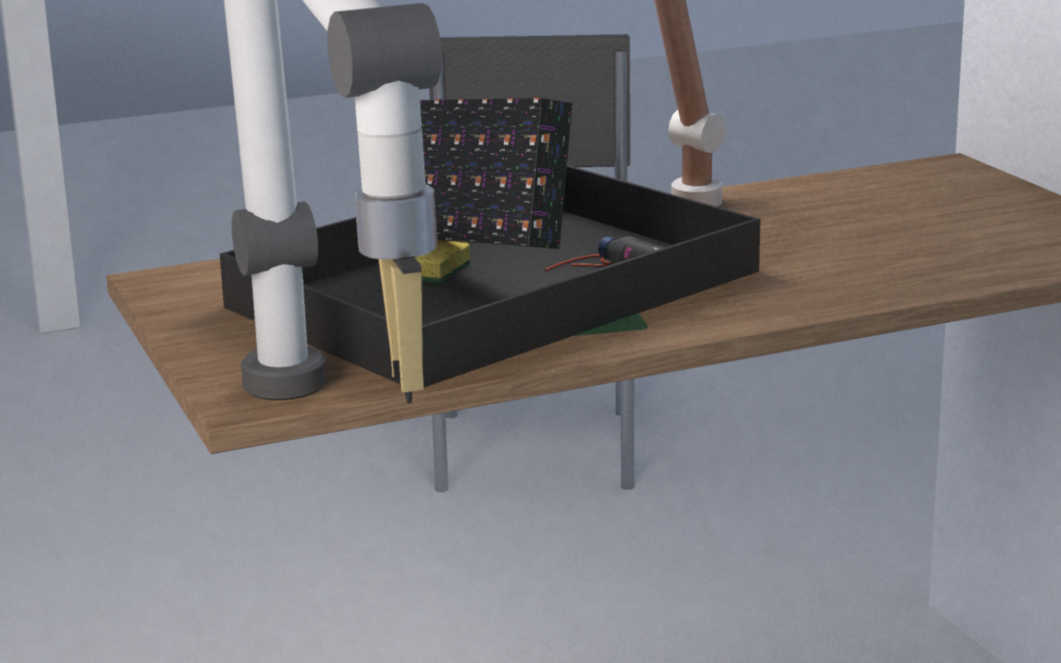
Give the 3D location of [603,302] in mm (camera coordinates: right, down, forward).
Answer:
(92, -36, 2447)

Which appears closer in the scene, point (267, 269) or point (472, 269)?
point (267, 269)

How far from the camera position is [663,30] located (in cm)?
278.9

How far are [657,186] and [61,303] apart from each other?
1.955 m

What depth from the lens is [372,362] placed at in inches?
91.30

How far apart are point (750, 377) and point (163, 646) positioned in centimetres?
165.8

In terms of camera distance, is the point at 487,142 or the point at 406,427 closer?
the point at 487,142

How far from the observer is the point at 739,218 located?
2.634m

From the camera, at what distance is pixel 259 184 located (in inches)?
85.95

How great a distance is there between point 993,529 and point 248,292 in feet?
4.657

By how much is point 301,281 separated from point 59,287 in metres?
2.759

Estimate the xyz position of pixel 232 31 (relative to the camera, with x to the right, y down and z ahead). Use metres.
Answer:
(-0.330, -0.332, 2.149)

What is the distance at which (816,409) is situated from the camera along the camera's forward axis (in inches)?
169.97

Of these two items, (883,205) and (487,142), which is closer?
(487,142)

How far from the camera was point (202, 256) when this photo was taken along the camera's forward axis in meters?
5.417

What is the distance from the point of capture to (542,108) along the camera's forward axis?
8.059 ft

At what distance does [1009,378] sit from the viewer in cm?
314.1
